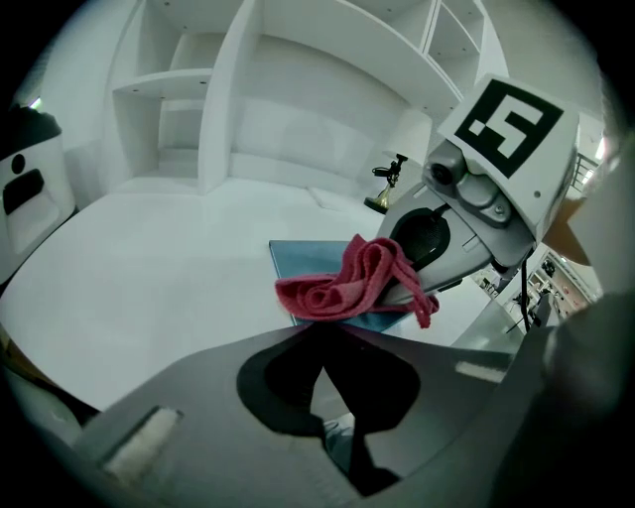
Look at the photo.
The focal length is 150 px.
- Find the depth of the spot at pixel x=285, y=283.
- The camera is separated from the spot at pixel x=285, y=283 by 11.5 cm.
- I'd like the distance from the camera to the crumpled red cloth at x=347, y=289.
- In this image, the depth of the crumpled red cloth at x=347, y=289 is roughly 9.9 cm.
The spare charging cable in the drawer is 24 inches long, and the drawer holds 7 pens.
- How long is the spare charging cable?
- 24 inches
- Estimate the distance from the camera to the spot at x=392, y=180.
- The spot at x=392, y=180 lies at roughly 49.3 cm from the camera.
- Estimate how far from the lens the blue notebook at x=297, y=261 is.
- From where the picture was taken, the blue notebook at x=297, y=261 is about 17.2 cm away.
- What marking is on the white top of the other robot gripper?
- It has a black-and-white square marker, like a printed tag code.
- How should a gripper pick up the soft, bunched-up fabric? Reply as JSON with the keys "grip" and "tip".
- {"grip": "pinch a raised fold", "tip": "lift slowly so that only the fabric comes up"}
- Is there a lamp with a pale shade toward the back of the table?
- Yes, a small lamp with a pale shade stands near the back of the table.
